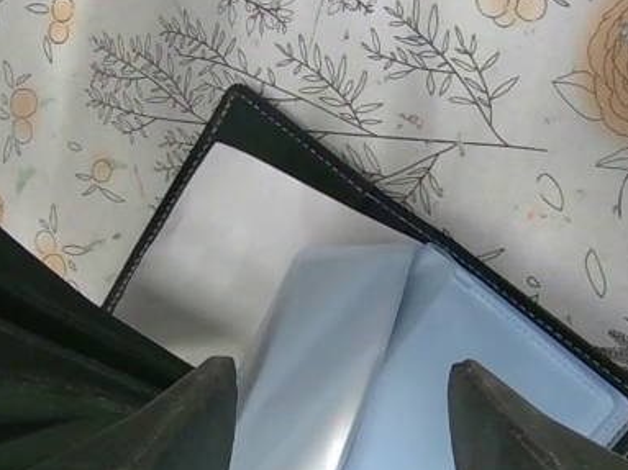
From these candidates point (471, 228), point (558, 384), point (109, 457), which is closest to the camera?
point (109, 457)

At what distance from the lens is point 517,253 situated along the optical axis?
19.3 cm

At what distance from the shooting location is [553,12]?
18.9 cm

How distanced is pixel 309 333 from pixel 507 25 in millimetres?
100

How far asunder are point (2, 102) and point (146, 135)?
66 mm

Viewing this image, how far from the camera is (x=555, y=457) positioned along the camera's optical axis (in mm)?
88

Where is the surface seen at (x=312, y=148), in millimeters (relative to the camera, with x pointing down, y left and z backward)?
(-26, 0, -214)

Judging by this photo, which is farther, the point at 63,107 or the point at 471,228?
the point at 63,107

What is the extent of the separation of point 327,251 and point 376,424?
0.169 feet

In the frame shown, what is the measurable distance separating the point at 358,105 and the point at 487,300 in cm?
6.9

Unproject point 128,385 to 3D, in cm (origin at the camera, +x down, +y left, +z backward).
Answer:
(3.3, 4.1, -15.6)

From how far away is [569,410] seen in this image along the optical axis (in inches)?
6.88

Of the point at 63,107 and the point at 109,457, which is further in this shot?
the point at 63,107

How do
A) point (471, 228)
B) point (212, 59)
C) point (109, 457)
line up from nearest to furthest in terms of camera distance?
1. point (109, 457)
2. point (471, 228)
3. point (212, 59)

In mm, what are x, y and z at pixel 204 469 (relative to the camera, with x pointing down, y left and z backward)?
(39, 18, -116)

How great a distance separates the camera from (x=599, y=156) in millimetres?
184

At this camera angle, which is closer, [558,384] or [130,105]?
[558,384]

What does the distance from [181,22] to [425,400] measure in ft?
0.469

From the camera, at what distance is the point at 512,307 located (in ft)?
0.616

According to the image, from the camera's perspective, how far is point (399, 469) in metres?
0.194

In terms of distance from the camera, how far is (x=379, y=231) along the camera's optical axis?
203 mm

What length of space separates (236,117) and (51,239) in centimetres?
9.0

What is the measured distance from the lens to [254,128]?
0.722 feet
